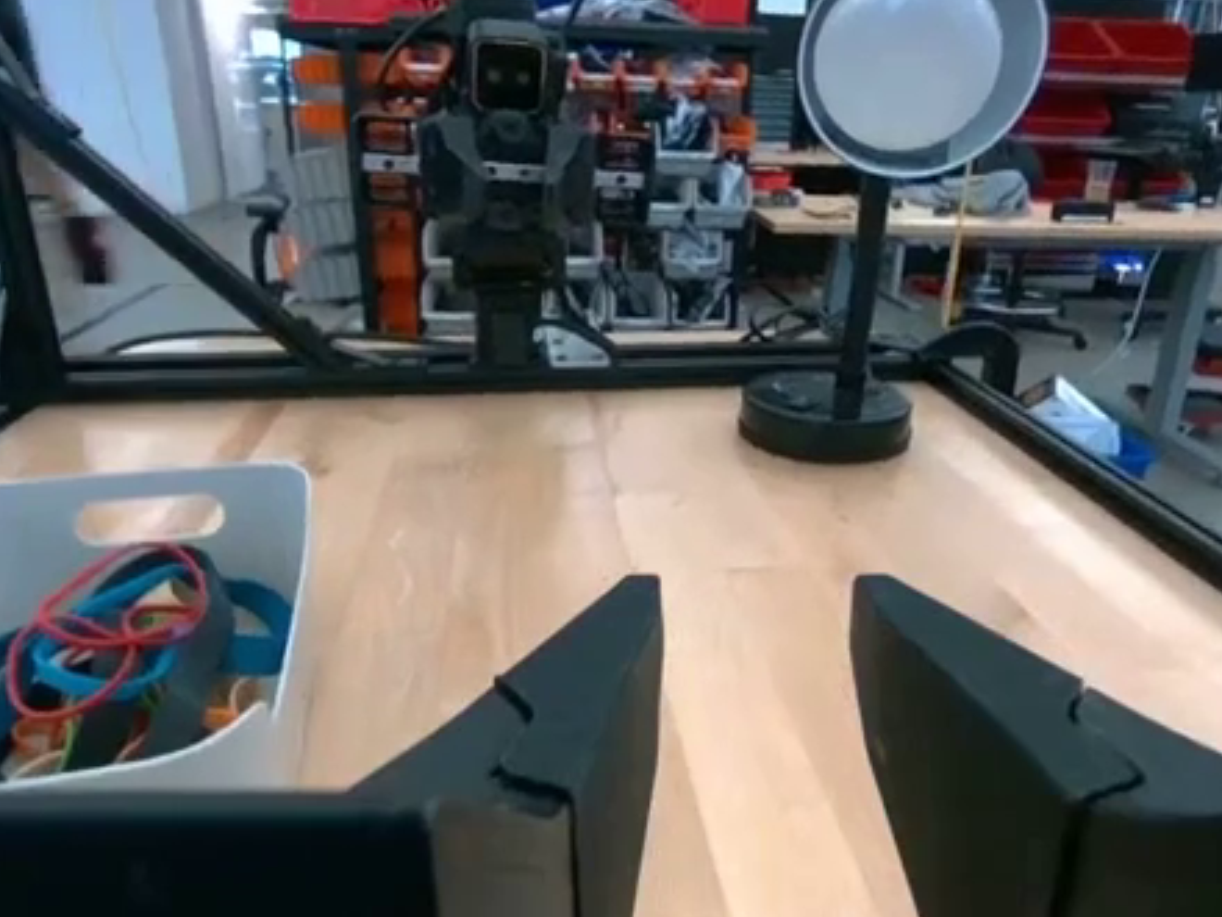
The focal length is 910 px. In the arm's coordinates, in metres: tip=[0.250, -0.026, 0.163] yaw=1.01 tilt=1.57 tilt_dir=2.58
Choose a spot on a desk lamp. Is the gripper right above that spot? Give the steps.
Desk lamp: at (923, 45)
Going straight down, the gripper lands: below the image
Gap right in the image ≈ 0.120 m
Gap up in the image ≈ 0.403 m
Image right, in the arm's axes = (cos(yaw), sin(yaw)) = (cos(1.01), sin(1.01)) = (0.532, 0.847)
Image up, in the arm's axes = (-sin(yaw), cos(yaw)) = (-0.847, 0.532)
Move = gap right × image right + gap up × image up = 0.120 × (0.532, 0.847) + 0.403 × (-0.847, 0.532) = (-0.278, 0.316) m
Target = tip + move = (0.250, -0.026) + (-0.278, 0.316) = (-0.028, 0.290) m
Distance to move = √((-0.278)² + 0.316²) = 0.421 m
Lined up (within 0.02 m)? 0.421 ≥ 0.02, so no
